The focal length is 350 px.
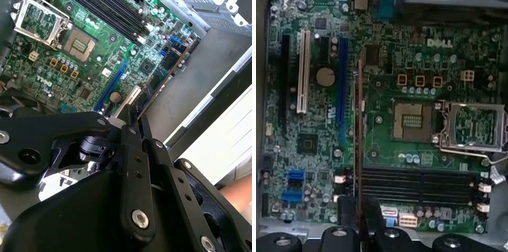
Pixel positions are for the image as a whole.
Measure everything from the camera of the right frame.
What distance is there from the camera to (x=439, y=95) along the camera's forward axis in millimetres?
377

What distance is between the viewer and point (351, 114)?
0.37 metres

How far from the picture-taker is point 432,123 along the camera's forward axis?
380mm

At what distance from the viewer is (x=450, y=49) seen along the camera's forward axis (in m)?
0.37

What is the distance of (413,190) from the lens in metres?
0.38

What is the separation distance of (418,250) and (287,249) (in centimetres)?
4.0

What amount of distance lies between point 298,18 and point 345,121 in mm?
120

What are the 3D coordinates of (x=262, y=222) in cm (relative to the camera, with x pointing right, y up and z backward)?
(-13.2, -10.7, -38.0)

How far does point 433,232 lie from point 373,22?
0.774 ft

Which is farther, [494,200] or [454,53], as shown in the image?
[494,200]

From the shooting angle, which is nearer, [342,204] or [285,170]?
[342,204]

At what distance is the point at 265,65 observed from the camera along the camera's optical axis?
0.36 metres

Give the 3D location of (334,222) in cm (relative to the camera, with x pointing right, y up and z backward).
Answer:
(-5.2, -10.4, -38.4)

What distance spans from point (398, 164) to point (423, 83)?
90 mm

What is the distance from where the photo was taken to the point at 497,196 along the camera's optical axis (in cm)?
40.8

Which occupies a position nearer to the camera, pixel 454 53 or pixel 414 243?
pixel 414 243

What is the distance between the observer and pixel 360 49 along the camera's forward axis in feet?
1.20

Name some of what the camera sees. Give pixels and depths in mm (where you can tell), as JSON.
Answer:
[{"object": "processor socket", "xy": [411, 120], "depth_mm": 378}, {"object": "ram", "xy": [358, 140]}]
